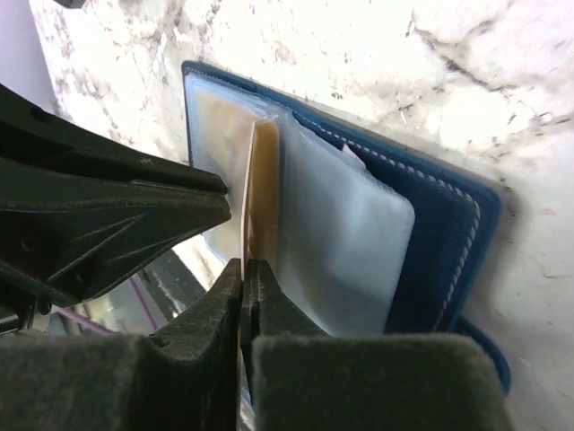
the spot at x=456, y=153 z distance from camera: 98 millimetres
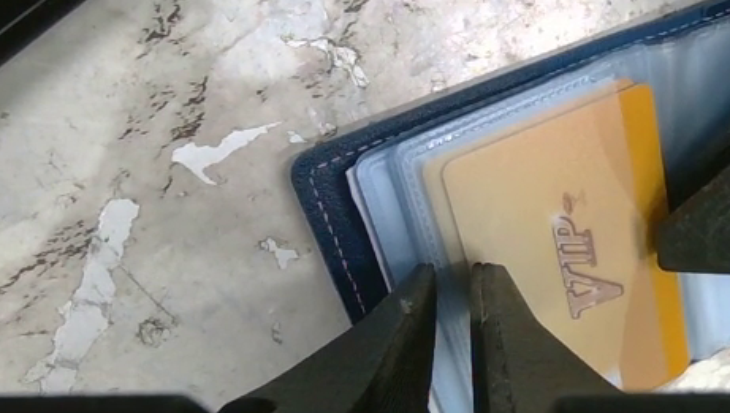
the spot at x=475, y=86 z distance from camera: 149 millimetres
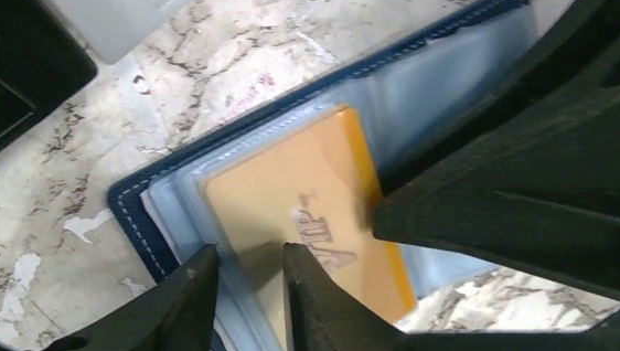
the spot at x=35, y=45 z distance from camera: 81 millimetres
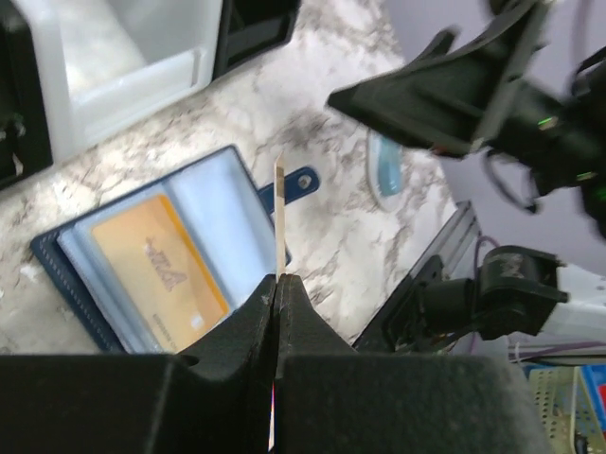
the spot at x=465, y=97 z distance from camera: 257 millimetres
